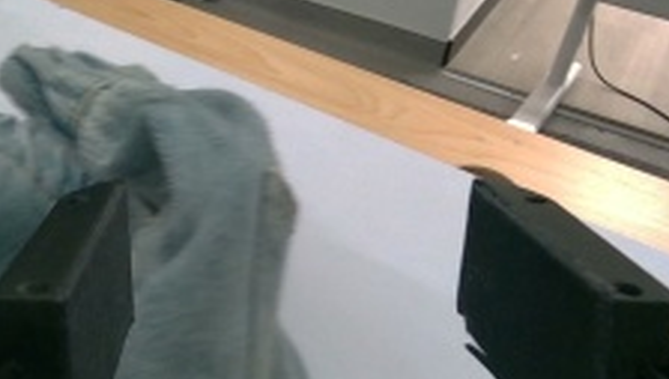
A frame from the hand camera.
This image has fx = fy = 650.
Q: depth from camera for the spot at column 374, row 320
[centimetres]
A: Looks like 30.1 centimetres.
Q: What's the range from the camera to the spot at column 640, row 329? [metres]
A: I'd estimate 0.075 metres.
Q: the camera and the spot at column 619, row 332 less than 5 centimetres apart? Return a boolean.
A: false
